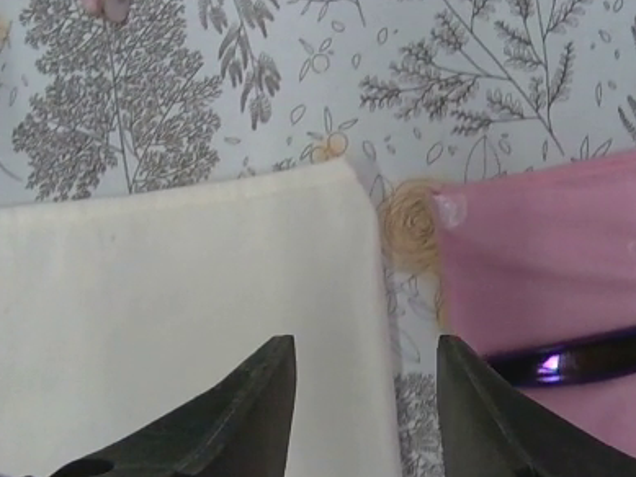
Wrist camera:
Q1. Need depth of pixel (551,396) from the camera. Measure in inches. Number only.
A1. 9.4

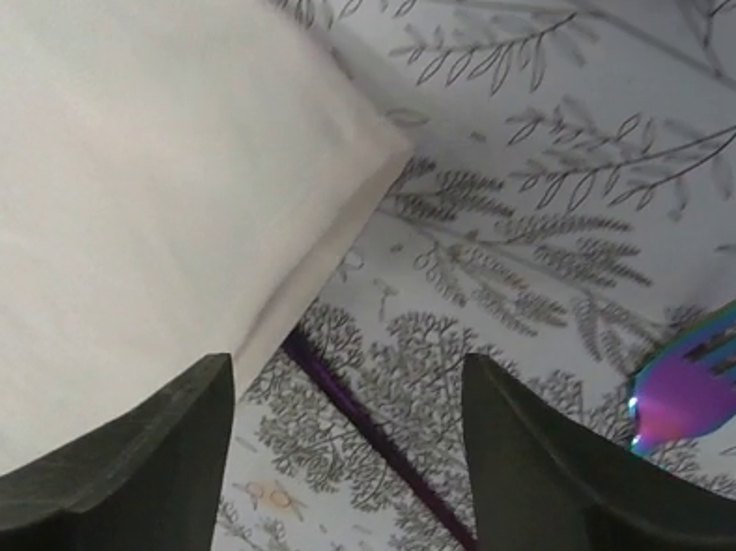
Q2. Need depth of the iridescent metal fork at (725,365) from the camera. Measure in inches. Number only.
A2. 6.4

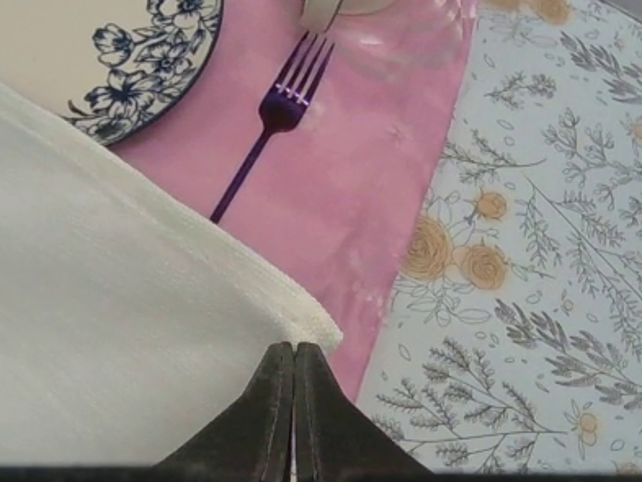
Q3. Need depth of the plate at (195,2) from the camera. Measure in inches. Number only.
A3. 14.0

